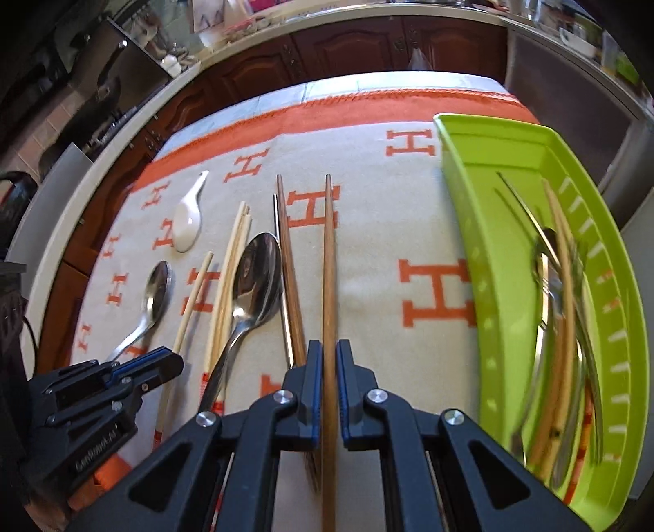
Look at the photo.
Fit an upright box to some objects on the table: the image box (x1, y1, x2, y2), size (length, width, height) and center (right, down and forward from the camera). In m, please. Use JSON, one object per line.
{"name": "metal spoon", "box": [199, 233, 282, 412], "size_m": [0.130, 0.032, 0.022], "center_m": [-0.057, 0.041, 0.149]}

